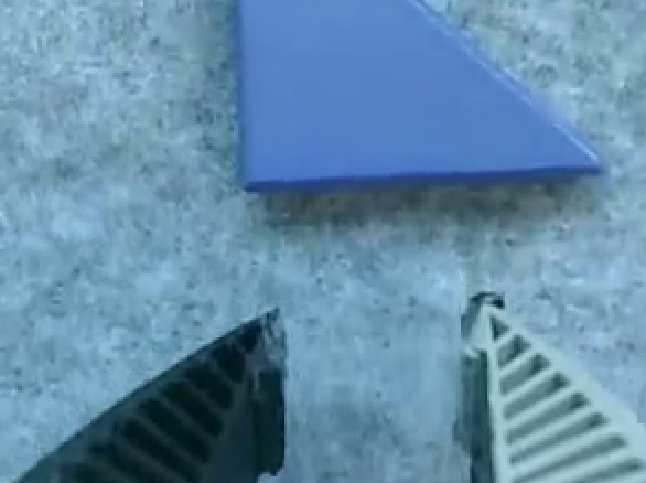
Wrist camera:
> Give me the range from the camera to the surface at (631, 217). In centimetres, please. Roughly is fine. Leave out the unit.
13
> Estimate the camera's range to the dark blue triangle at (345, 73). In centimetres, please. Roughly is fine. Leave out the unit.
13
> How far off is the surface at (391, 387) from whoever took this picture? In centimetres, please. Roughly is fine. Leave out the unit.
13
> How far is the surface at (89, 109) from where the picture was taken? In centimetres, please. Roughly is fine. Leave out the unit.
14
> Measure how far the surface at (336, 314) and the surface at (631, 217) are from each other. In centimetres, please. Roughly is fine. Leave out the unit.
4
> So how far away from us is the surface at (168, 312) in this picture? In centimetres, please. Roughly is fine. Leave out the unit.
14
